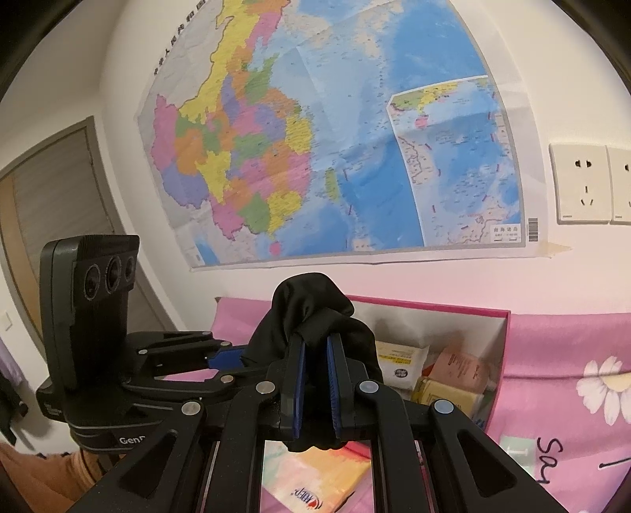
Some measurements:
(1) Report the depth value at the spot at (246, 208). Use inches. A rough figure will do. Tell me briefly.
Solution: From the lens, the spot at (246, 208) is about 17 inches away.
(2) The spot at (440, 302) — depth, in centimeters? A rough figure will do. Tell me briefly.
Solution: The spot at (440, 302) sits 31 centimeters from the camera.
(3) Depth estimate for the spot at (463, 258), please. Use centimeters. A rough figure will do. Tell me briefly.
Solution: Measured from the camera, the spot at (463, 258) is 26 centimeters away.
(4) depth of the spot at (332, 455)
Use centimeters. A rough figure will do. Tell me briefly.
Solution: The spot at (332, 455) sits 19 centimeters from the camera.
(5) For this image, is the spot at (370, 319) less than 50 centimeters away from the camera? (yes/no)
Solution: Yes
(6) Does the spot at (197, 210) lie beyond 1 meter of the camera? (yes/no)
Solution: No
